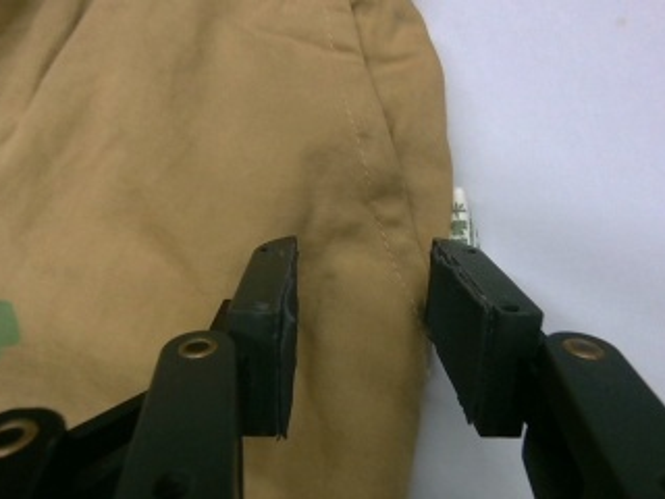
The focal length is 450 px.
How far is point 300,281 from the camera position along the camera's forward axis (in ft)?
0.34

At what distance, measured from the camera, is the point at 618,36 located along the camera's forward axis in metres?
0.16

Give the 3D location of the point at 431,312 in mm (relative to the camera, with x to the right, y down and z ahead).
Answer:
(20, 13, 94)

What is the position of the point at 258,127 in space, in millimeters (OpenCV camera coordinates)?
(-20, -33, 121)

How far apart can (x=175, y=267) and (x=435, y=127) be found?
0.248 feet

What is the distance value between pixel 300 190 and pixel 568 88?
0.336 ft

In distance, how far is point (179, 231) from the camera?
11.0 centimetres

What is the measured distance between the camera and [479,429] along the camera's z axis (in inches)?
2.92

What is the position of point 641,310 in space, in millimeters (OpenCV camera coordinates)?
(86, 17, 127)

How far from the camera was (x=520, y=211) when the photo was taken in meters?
0.14

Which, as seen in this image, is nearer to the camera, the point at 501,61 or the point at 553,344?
the point at 553,344

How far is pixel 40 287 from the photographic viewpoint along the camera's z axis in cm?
10.3

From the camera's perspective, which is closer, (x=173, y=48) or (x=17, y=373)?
(x=17, y=373)

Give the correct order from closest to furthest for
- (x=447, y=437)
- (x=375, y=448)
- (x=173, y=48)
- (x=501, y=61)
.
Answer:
(x=375, y=448) → (x=447, y=437) → (x=173, y=48) → (x=501, y=61)

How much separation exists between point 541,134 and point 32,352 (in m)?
0.15

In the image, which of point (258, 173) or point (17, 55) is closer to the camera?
point (258, 173)

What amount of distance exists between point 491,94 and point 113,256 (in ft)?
0.41

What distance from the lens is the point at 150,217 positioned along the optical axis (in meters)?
0.11

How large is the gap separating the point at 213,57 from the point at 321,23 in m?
0.04

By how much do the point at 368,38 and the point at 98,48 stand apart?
0.08 m

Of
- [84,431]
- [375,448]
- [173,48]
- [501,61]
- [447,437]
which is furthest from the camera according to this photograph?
[501,61]

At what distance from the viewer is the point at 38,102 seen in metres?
0.13

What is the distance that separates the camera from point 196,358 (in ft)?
0.21
